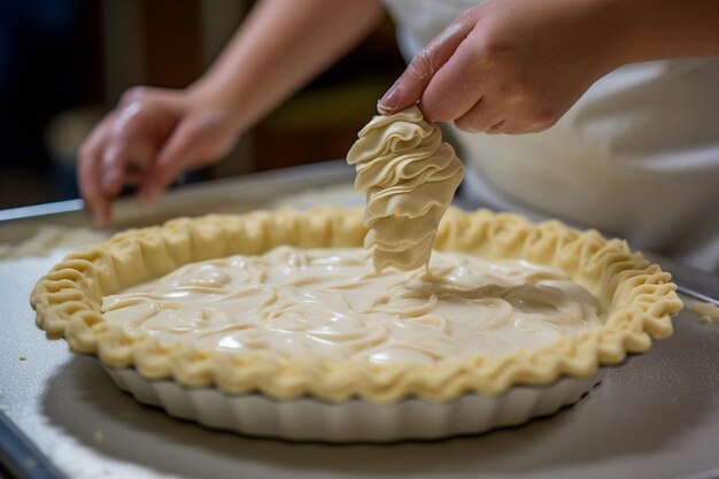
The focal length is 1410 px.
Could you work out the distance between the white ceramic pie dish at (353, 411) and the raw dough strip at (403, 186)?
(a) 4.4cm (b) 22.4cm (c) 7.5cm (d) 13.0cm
(d) 13.0cm
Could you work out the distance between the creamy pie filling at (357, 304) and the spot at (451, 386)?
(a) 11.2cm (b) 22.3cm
(a) 11.2cm
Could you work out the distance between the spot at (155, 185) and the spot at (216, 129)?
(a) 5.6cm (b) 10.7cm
(a) 5.6cm
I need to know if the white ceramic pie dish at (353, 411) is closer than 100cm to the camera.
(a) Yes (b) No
(a) Yes
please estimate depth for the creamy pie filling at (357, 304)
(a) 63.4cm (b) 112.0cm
(a) 63.4cm
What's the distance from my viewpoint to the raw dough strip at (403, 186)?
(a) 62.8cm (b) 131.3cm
(a) 62.8cm
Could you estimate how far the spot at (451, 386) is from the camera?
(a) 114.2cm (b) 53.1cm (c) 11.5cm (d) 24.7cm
(b) 53.1cm
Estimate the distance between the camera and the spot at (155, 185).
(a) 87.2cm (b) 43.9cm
(a) 87.2cm
